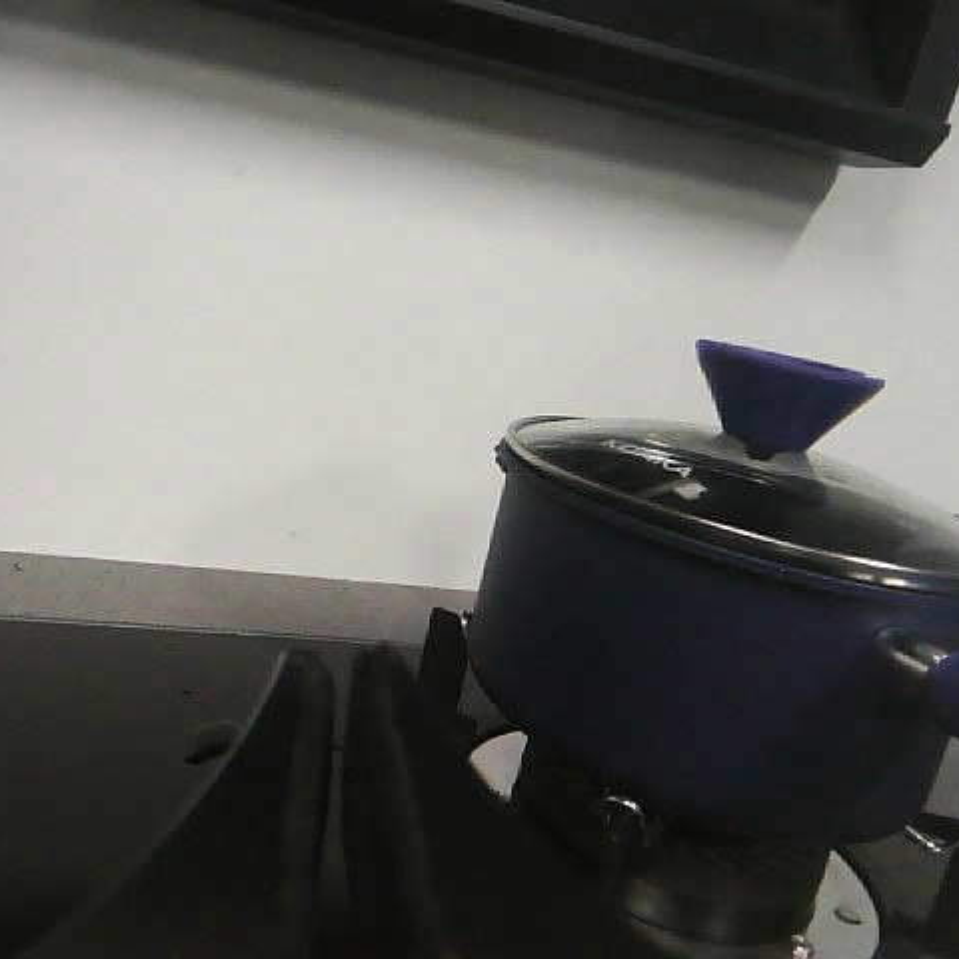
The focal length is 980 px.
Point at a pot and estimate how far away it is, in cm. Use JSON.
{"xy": [732, 624], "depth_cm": 27.3}
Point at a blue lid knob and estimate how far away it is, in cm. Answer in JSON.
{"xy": [780, 400], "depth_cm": 31.1}
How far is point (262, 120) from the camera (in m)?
0.524
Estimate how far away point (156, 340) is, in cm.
54.1
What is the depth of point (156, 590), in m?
0.539
